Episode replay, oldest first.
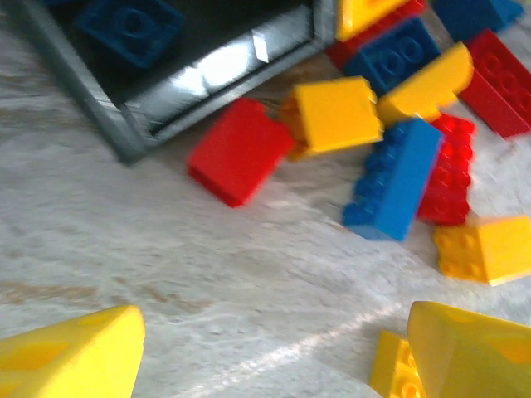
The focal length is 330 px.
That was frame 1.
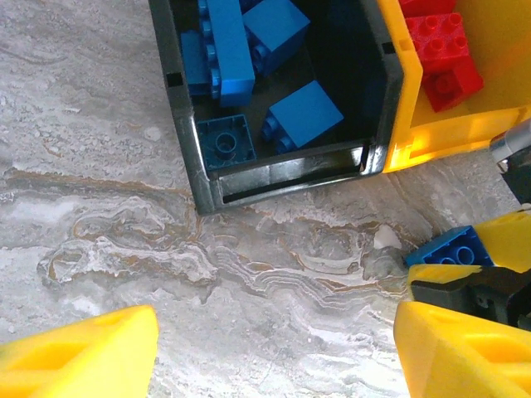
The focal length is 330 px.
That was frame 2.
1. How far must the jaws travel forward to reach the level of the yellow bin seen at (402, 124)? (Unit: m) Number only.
0.121
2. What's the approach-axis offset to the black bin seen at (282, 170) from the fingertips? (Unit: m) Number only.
0.109
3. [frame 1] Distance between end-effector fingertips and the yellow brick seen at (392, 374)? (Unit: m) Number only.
0.114
